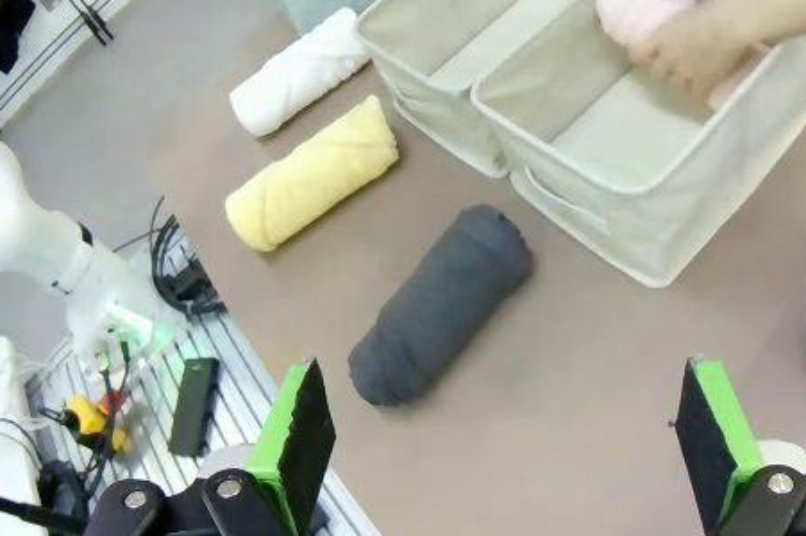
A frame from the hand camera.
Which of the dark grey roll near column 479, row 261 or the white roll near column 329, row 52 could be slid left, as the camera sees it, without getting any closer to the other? the white roll
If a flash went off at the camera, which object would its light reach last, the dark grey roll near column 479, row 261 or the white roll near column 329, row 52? the white roll
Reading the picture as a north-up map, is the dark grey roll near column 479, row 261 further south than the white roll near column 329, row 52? yes
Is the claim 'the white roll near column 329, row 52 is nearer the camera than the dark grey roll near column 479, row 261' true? no
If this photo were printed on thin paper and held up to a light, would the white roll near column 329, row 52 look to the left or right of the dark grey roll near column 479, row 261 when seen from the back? right
